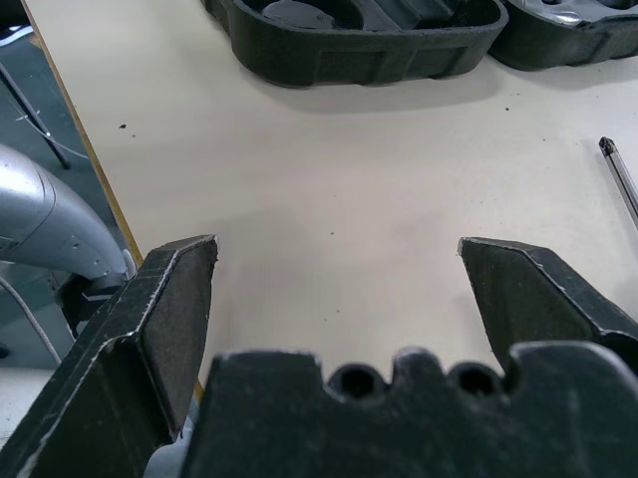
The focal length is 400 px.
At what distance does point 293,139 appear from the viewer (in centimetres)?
15.9

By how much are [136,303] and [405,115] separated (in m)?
0.153

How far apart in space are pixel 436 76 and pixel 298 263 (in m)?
0.134

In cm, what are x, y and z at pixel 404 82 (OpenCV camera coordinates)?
(4.5, -7.6, 19.3)

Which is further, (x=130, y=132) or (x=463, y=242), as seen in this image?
(x=130, y=132)

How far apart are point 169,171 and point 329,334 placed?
79 millimetres

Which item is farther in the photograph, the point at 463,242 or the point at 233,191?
the point at 233,191

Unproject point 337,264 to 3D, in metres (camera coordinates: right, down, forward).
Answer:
(0.008, 0.009, 0.126)

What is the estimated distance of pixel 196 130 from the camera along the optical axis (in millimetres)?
151

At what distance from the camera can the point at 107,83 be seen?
154mm

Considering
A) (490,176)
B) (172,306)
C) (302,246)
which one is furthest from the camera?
(490,176)

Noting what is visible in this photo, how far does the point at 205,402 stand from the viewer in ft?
0.164

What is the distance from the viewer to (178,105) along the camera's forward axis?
0.156 metres

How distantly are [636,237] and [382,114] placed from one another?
0.118m

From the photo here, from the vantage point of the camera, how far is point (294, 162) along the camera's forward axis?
15.2 cm

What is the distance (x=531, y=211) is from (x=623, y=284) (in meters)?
0.041

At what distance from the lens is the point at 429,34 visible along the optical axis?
6.57 inches

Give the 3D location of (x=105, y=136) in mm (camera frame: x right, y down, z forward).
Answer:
(-75, -36, 140)

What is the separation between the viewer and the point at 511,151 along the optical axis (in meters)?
0.171

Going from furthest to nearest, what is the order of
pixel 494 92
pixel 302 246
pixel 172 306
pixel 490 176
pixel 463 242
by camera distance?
pixel 494 92
pixel 490 176
pixel 302 246
pixel 463 242
pixel 172 306

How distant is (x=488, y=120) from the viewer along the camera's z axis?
7.53 inches

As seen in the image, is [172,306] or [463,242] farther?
[463,242]

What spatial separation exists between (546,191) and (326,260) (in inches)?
4.09
